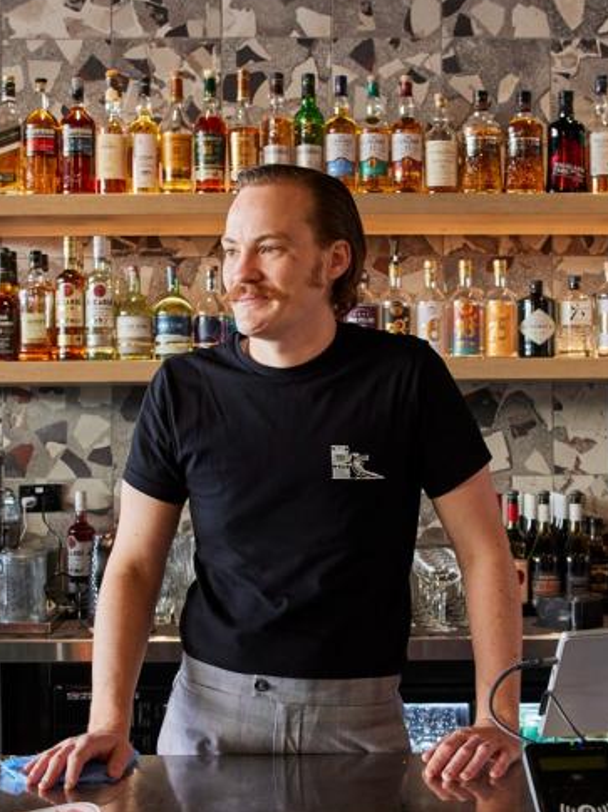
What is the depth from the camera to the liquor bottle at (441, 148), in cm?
375.2
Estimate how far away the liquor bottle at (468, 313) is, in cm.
388.3
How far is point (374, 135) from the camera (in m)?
3.775
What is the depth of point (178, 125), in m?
3.781
